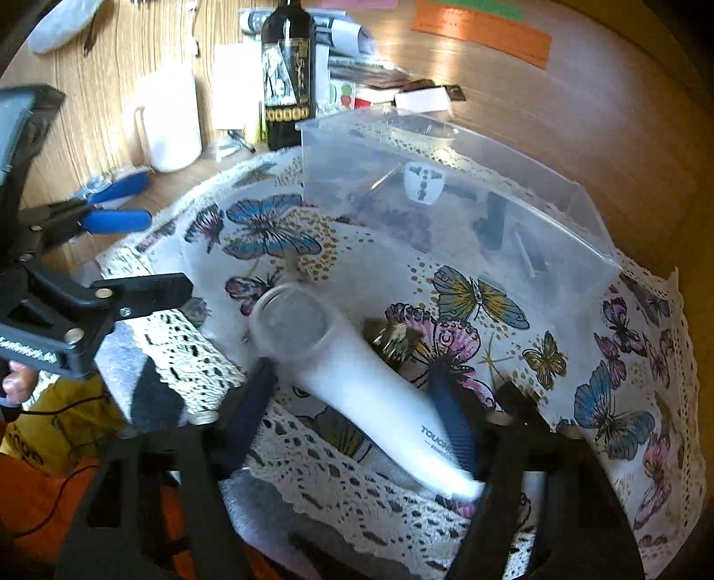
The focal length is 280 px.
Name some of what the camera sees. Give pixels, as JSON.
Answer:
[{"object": "clear plastic bin", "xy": [446, 196]}]

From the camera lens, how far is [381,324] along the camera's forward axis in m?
0.160

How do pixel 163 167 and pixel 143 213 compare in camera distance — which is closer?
pixel 143 213

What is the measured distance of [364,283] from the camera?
0.180 metres

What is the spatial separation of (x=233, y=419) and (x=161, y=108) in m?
0.381

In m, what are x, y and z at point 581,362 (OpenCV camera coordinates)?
(0.174, 0.051, 0.149)

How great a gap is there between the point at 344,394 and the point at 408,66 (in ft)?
1.513

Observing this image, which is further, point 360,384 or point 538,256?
point 538,256

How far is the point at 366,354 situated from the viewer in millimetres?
116

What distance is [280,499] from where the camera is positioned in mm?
92

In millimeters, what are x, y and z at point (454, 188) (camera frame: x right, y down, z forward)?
(64, -67, 154)

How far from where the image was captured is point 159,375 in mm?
120

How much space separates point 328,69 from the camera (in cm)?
27.0

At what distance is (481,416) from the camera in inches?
2.90

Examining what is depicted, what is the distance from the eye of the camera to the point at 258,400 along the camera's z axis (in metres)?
0.086

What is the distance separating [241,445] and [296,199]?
0.214 meters

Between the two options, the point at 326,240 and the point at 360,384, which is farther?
the point at 326,240

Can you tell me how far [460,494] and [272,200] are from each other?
25.1 centimetres
